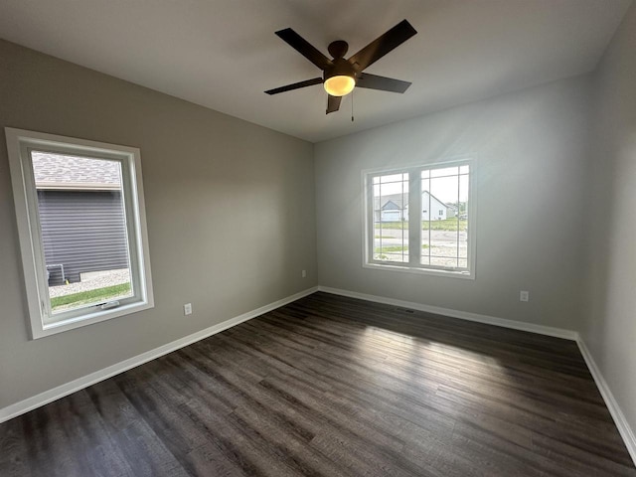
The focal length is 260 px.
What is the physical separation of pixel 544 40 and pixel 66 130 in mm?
3912

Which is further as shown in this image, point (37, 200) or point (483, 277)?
point (483, 277)

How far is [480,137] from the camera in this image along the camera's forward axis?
10.1 feet

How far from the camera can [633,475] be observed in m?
1.37

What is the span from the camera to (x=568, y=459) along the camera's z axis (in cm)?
147

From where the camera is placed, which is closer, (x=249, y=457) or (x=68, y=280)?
(x=249, y=457)

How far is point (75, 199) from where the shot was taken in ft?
7.44

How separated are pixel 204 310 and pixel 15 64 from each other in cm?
264

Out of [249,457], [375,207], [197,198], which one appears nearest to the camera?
[249,457]

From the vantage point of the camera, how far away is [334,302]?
4.20m

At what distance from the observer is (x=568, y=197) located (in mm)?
2664

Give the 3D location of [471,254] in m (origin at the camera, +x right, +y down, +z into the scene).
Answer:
(1.94, 0.21, 3.24)

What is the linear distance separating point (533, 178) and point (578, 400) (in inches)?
83.8

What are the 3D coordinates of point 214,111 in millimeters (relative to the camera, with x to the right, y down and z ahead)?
(-1277, -1558, 3152)

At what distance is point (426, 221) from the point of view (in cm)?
364

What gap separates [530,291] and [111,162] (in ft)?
15.2

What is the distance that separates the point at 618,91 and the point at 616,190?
0.72 meters

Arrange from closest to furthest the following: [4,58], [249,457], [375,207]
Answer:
1. [249,457]
2. [4,58]
3. [375,207]

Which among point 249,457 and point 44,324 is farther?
point 44,324

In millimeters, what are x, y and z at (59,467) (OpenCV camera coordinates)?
(-1535, 1358, 1521)

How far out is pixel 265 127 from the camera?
12.5 ft

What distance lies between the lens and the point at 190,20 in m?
1.72

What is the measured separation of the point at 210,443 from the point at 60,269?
194 cm
